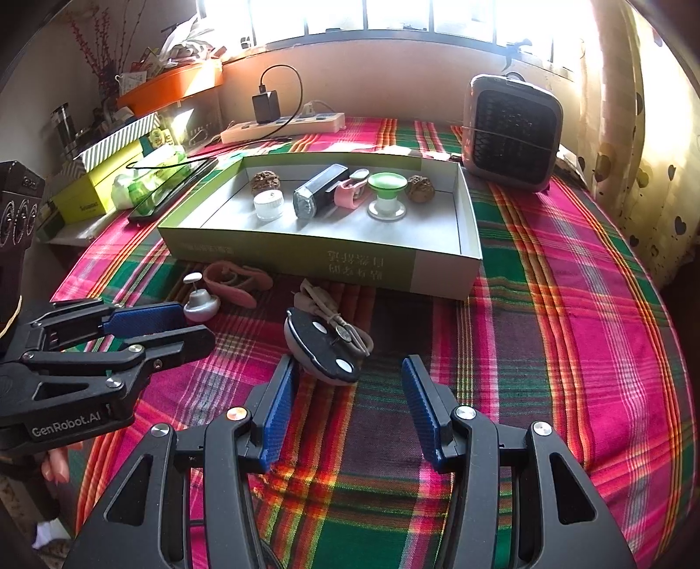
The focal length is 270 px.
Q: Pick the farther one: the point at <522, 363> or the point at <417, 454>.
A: The point at <522, 363> is the more distant one.
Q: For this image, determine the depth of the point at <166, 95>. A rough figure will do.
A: Close to 14 inches.
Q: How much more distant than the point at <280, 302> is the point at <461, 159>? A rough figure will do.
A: My estimate is 5 inches.
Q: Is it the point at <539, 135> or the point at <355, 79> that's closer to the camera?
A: The point at <539, 135> is closer to the camera.
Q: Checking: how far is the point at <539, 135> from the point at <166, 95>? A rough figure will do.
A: 26 inches
